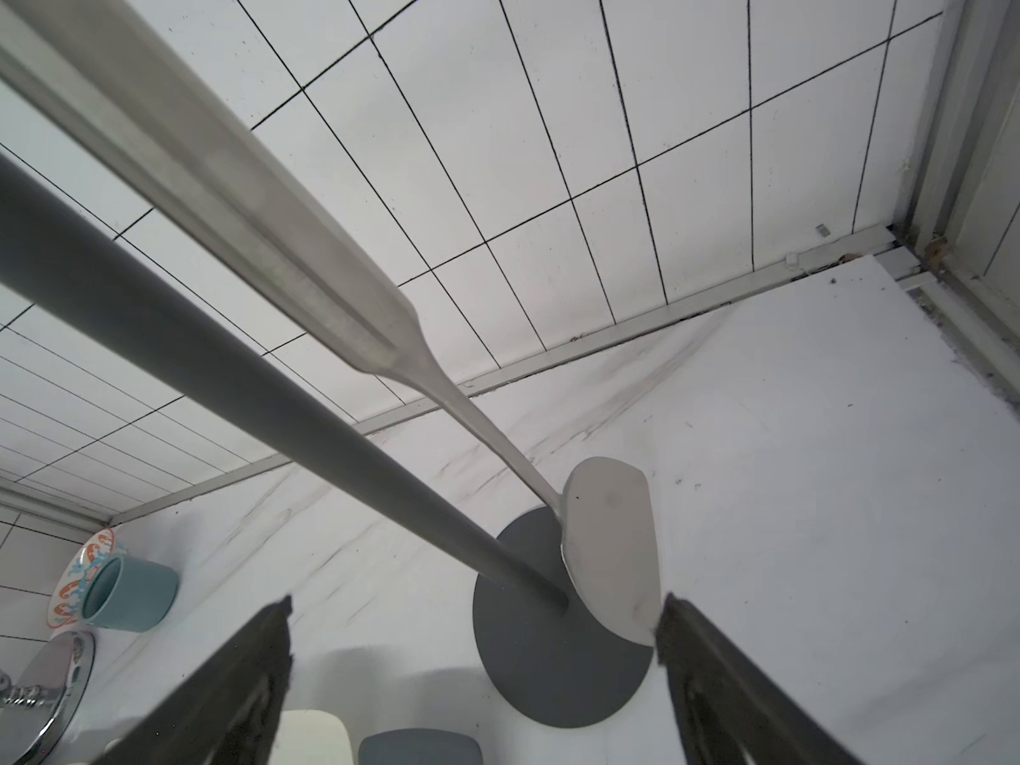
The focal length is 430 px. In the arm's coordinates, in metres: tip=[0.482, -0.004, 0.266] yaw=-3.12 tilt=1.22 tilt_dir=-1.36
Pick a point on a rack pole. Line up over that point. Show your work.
Rack pole: at (143, 312)
Going straight down, the gripper lands at: (661, 723)
Error right in the image ≈ -0.043 m
Error up in the image ≈ 0.047 m
Image right, in the arm's axes = (cos(yaw), sin(yaw)) = (cos(-3.12), sin(-3.12)) = (-1.000, -0.022)
Image up, in the arm's axes = (-sin(yaw), cos(yaw)) = (0.022, -1.000)
Move = error right · image right + error up · image up = -0.043 · (-1.000, -0.022) + 0.047 · (0.022, -1.000) = (0.044, -0.046) m
Goal = tip + move = (0.482, -0.004) + (0.044, -0.046) = (0.526, -0.050) m
Length of the move = √(0.044² + (-0.046)²) = 0.064 m
Lined up before the move (within 0.02 m)? 0.064 ≥ 0.02, so no
